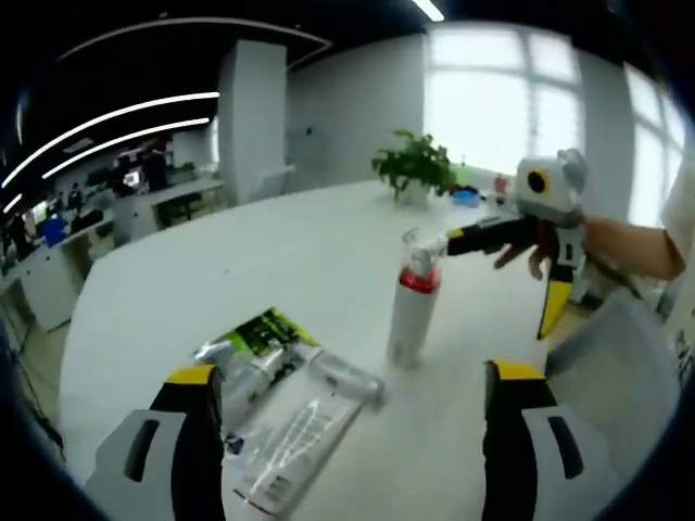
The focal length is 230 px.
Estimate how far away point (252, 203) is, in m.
1.056
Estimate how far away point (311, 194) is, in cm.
119.8
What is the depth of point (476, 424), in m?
0.181
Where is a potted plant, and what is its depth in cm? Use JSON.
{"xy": [416, 168], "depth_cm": 88.2}
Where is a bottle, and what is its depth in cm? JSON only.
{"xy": [424, 249], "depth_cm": 19.3}
